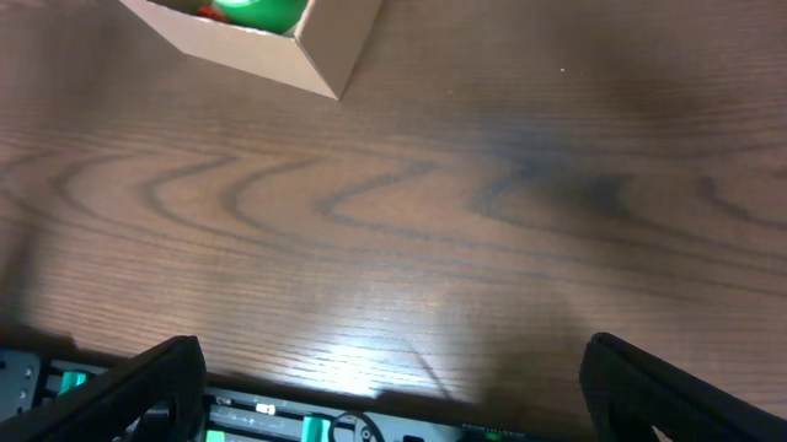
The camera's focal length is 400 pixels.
> From the camera's view, which way should the gripper move to reach the green roll at (272, 19): right or left?
left
> For the green roll at (272, 19) to come early in a sideways sweep across the picture, which side should the sweep start on, right or left?
left
